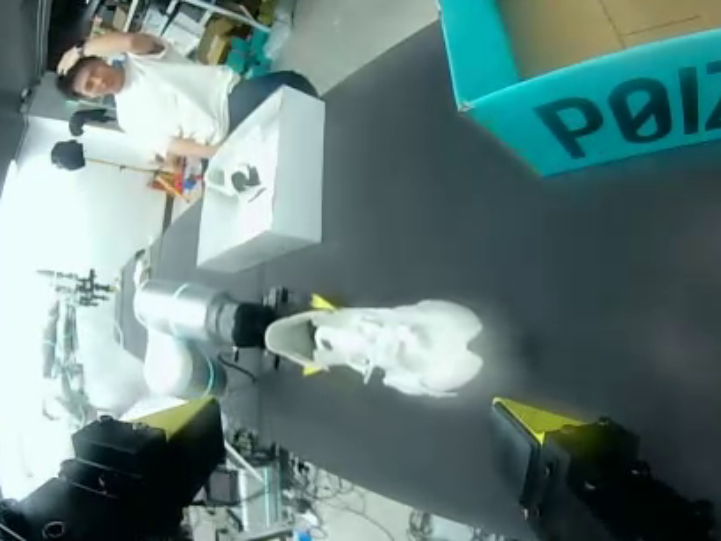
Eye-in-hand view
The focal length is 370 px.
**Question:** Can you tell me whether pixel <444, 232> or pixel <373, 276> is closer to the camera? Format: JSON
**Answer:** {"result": "pixel <444, 232>"}

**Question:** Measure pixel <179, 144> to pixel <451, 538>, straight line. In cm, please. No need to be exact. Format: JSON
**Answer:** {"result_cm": 188}

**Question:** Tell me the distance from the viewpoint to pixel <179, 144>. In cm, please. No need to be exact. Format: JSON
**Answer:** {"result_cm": 140}

